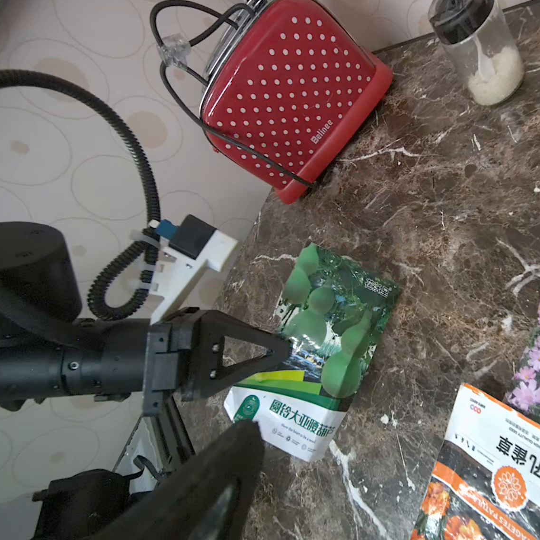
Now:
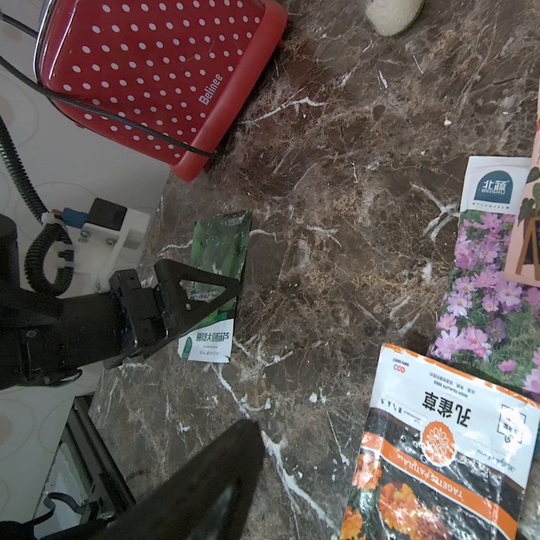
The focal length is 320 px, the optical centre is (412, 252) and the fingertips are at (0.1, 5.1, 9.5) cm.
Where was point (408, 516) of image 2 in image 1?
out of view
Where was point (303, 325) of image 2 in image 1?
[380, 349]
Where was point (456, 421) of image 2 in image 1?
[529, 470]
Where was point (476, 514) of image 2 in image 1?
out of view
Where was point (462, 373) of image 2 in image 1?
[538, 425]
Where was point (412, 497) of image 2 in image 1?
[477, 534]
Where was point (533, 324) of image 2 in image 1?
out of view
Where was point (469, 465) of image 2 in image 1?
out of view
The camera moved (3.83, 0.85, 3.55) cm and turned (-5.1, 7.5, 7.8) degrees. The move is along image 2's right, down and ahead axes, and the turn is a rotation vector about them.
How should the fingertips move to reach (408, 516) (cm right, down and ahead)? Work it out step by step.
In image 1: out of view, so can't triangulate
Depth: about 20.5 cm
Right of the camera: about -0.3 cm
Down from the camera: about 15.8 cm
Offset = (right, down, depth) - fingertips = (-0.3, 15.8, 20.5) - (0.1, 5.1, 9.5) = (-0.4, 10.7, 11.0) cm
If I closed now, would that point be between the fingertips? no
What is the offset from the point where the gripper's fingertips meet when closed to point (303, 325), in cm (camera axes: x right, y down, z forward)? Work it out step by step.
In image 1: (380, 349)
Lens distortion: small
Without the rotation = (380, 349) rotated by (5.1, -7.5, -7.8) degrees = (350, 326)
Disparity in x = 350 - 303 = 47 px
Pixels from centre = 350 - 412 = -62 px
Depth = (focal length * move right - pixels from centre * move ahead) / disparity = (320 * 3.83 - (-62) * 3.55) / 47 = (1225.6 - (-220.1)) / 47 = 1445.7 / 47 = 30.8 cm
Right of the camera: about -10.6 cm
Down from the camera: about 6.5 cm
Offset = (right, down, depth) - fingertips = (-10.6, 6.5, 30.8) - (0.1, 5.1, 9.5) = (-10.7, 1.4, 21.3) cm
If I closed now, would that point be between the fingertips? no
